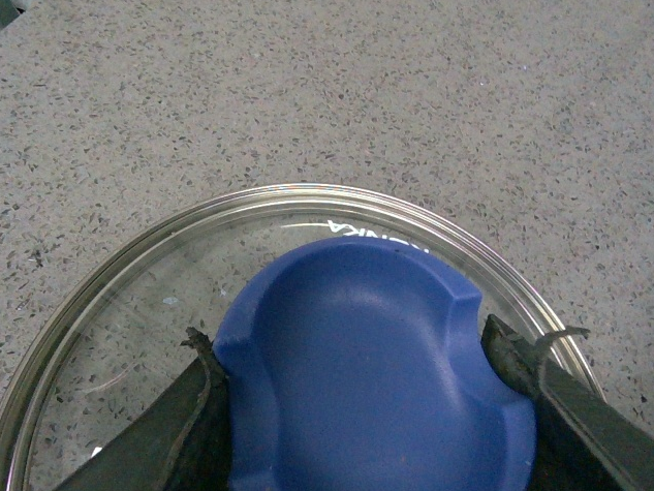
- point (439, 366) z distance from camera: 8.1 centimetres
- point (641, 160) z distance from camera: 20.0 centimetres
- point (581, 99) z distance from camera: 21.9 centimetres
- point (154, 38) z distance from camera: 20.8 centimetres
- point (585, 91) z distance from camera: 22.4 centimetres
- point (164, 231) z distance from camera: 14.0 centimetres
